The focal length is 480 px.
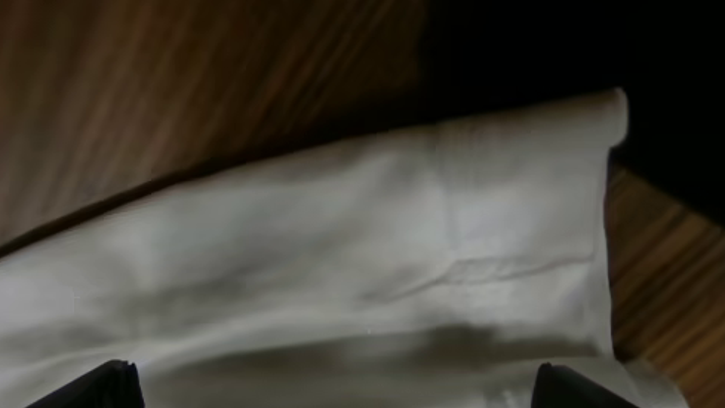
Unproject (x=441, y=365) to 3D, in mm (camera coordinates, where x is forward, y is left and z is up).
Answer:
(115, -19, -39)

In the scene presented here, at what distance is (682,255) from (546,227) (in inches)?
1.23

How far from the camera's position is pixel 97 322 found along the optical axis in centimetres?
10.8

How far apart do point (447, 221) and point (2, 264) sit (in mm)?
96

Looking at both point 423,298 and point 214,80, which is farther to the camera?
point 423,298

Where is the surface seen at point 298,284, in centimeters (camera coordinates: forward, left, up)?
(10.4, 1.4, -1.7)

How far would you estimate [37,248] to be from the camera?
9.8cm

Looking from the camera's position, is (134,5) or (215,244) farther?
(215,244)

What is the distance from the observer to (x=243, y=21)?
0.264ft

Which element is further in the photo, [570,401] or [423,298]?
[423,298]

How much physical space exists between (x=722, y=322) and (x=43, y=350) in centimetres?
15.8

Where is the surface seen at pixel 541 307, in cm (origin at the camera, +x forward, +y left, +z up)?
(10.8, -4.0, -2.3)

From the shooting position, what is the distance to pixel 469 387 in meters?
0.117

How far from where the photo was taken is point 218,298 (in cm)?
10.5

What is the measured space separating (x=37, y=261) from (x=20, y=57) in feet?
0.143

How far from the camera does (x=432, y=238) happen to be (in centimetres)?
9.9

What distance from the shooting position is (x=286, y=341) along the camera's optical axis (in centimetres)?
11.2

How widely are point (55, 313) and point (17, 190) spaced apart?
0.031 m

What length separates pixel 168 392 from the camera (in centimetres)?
11.9

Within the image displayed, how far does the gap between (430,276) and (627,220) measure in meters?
0.041

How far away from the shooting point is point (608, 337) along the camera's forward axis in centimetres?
11.2
